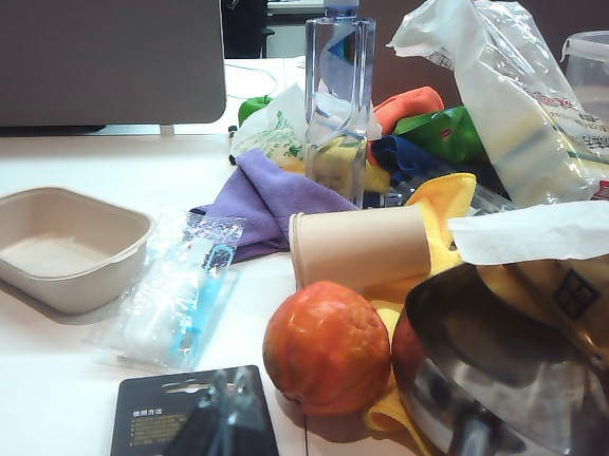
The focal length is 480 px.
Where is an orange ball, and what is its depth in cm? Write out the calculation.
Pixel: (326, 339)
Edge pixels: (294, 293), (360, 409)
Size in pixels = sqrt((360 - 294)**2 + (409 - 293)**2) = 133 px
Physical size ~ 7.2 cm
Distance from the camera = focal length * physical size / size in pixels = 480 * 7.2 / 133 = 26.0 cm
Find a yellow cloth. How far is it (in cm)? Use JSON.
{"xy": [443, 197], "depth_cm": 42.5}
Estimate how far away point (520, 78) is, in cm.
49.6
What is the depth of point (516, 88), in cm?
45.8
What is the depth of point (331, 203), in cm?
46.1
